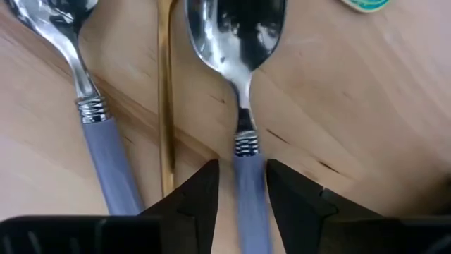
**Give me the side offset to the silver spoon located at (x=55, y=17), measured from the fingertips. Reply in plain English.**
With respect to the gripper tips, the lateral displacement of the silver spoon located at (x=55, y=17) is 6.6 cm left.

**Tell me whether the hand should shift up or down, as the wrist camera sees it, to point at the silver spoon located at (x=55, y=17). Reply in plain English.**
To face the silver spoon located at (x=55, y=17) head-on, the arm should shift in its camera frame up.

